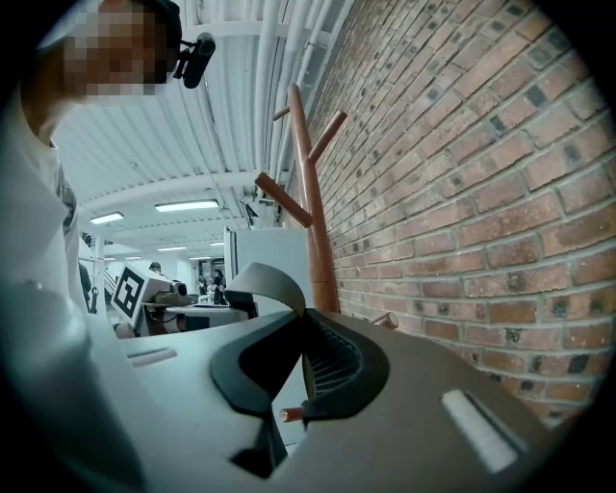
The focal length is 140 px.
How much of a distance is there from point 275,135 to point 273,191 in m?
1.40

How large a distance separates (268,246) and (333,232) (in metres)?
0.38

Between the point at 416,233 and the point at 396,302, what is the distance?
245mm

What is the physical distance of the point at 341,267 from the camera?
790 mm

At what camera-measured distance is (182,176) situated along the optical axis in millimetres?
1790

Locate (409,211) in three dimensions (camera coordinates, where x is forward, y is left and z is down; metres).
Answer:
(0.366, -0.290, -0.090)

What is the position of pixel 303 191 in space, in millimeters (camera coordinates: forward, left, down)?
(208, 8, -76)

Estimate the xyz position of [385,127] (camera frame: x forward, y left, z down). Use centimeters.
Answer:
(38.1, -25.8, -39.0)

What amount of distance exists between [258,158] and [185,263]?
4491 mm

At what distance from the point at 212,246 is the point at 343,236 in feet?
14.91

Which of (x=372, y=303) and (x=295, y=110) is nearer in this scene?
(x=295, y=110)

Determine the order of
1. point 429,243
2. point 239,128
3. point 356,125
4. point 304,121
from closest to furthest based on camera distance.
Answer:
point 304,121 < point 429,243 < point 356,125 < point 239,128

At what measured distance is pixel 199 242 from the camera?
153.28 inches

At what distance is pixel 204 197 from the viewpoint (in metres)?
2.45

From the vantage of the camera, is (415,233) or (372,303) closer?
(415,233)

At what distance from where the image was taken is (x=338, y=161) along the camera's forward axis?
2.307 ft

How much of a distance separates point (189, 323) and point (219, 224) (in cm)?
431.0

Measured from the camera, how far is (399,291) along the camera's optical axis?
417 mm

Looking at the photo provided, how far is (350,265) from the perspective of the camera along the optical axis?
2.278ft

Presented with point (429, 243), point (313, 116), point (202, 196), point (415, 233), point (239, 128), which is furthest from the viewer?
point (202, 196)

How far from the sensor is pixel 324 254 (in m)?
0.19

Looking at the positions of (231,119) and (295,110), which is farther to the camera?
(231,119)

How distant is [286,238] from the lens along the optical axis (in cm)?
77.4
